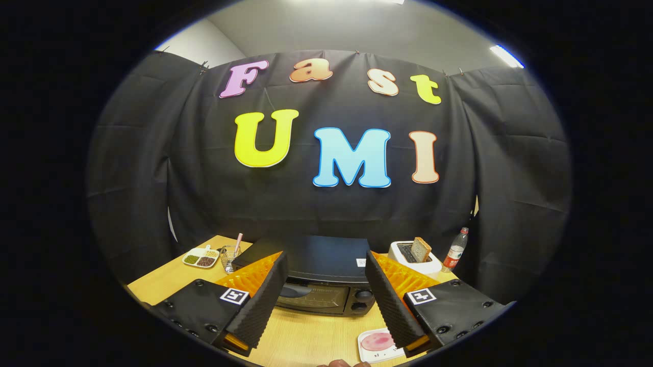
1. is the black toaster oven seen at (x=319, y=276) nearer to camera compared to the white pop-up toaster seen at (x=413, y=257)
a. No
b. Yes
b.
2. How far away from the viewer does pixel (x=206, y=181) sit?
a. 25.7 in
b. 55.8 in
a.
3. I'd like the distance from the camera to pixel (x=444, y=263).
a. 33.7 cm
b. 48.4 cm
b.
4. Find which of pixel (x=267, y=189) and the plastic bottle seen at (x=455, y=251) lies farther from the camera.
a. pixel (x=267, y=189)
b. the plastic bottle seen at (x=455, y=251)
a.
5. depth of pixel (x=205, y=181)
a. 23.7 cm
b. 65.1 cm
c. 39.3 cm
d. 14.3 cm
b.
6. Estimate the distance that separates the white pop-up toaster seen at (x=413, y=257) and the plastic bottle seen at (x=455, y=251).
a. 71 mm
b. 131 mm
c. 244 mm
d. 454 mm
c.
